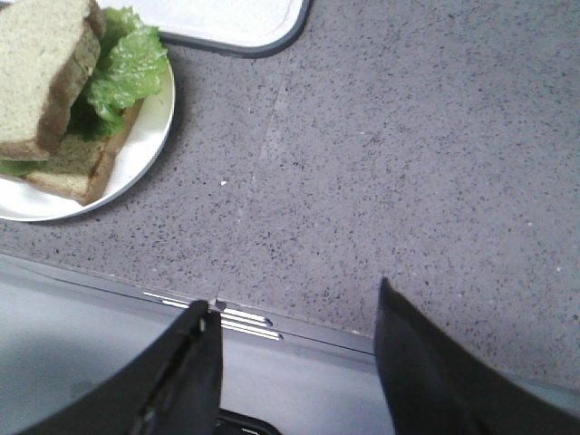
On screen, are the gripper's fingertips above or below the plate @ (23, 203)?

below

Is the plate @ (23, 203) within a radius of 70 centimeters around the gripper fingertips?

yes

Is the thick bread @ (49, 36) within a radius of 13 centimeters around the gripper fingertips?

no

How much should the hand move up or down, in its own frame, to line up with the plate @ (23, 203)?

down 4.2 centimeters

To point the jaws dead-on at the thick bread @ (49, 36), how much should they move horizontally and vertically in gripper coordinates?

left 16.7 centimeters; up 7.2 centimeters

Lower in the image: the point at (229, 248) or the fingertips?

the fingertips

